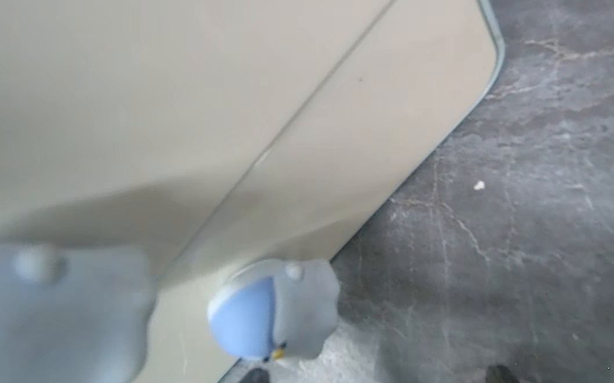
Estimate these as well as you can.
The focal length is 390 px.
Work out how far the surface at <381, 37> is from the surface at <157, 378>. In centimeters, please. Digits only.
10.8
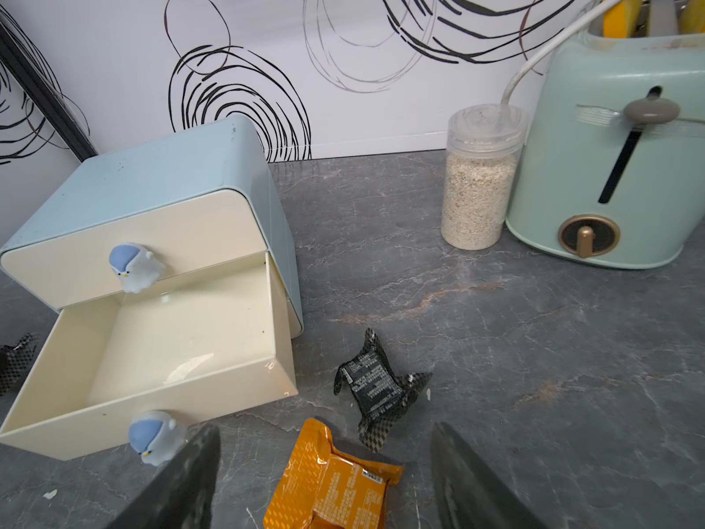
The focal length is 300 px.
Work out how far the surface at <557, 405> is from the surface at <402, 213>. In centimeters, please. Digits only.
25.0
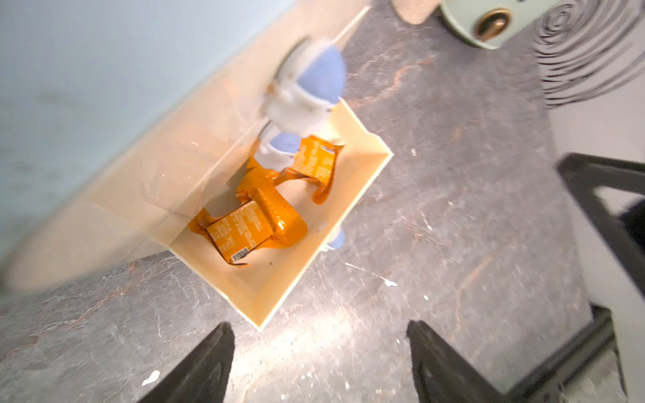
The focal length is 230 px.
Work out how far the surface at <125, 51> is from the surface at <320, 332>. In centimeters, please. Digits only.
23.0
